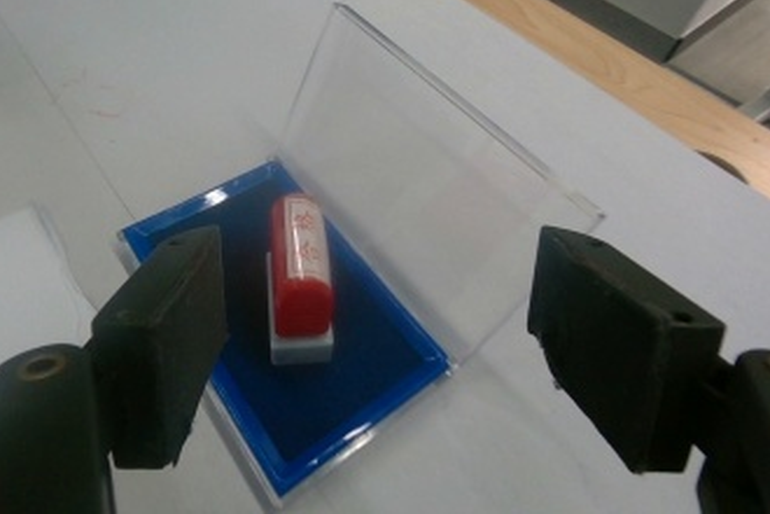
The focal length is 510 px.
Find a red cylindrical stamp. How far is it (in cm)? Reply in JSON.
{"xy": [302, 253], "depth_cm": 16.6}
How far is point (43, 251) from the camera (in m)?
0.235
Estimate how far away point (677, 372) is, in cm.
6.8
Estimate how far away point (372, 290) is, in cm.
21.9
